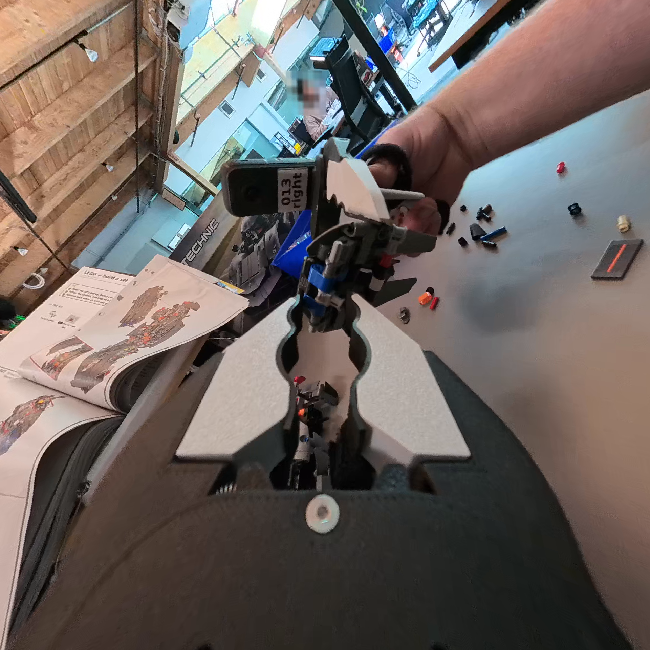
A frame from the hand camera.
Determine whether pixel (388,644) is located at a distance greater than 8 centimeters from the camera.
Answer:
No
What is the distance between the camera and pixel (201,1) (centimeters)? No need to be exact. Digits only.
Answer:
320
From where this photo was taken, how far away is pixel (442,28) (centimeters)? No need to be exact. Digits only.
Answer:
391
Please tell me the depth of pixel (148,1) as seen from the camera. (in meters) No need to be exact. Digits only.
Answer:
3.54
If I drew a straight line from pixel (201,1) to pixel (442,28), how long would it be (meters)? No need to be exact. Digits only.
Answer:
3.25
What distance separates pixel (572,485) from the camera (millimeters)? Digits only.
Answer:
149
